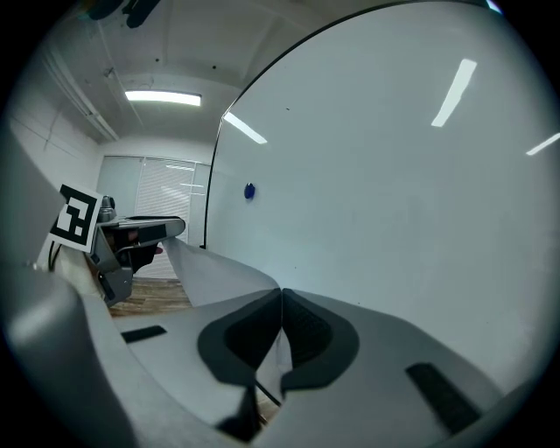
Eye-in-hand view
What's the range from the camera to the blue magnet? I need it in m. 0.235
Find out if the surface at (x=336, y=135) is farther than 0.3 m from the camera Nope
